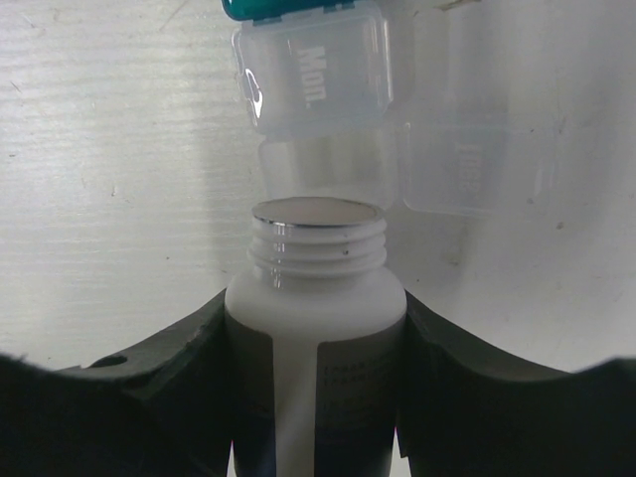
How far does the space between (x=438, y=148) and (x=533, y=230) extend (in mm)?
49

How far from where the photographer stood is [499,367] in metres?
0.067

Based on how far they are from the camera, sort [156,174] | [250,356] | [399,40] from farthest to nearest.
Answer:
1. [156,174]
2. [399,40]
3. [250,356]

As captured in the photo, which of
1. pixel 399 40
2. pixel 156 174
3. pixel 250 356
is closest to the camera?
pixel 250 356

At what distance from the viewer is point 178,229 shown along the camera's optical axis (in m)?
0.154

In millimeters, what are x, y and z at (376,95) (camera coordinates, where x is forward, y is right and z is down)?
(106, 16, -40)

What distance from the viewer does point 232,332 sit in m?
0.099

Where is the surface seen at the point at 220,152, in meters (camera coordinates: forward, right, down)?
(0.137, -0.035, -0.031)

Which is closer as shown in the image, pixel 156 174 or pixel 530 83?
pixel 530 83

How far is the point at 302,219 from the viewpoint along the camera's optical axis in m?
0.090

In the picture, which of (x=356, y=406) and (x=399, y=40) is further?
(x=399, y=40)

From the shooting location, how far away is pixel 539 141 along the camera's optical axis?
127mm

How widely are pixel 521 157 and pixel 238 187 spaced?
9.9 cm

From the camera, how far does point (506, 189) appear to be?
0.446 feet

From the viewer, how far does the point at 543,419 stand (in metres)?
0.044

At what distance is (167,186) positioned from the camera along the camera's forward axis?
0.476ft

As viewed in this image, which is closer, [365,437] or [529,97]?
[365,437]

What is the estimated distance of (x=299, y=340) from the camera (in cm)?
8.8

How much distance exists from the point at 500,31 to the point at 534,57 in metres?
0.013

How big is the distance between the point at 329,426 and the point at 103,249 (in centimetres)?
12.2

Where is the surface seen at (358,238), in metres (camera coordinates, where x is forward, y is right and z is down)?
(0.089, 0.009, -0.001)

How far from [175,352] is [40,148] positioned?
0.111 meters

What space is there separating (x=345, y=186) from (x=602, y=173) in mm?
88
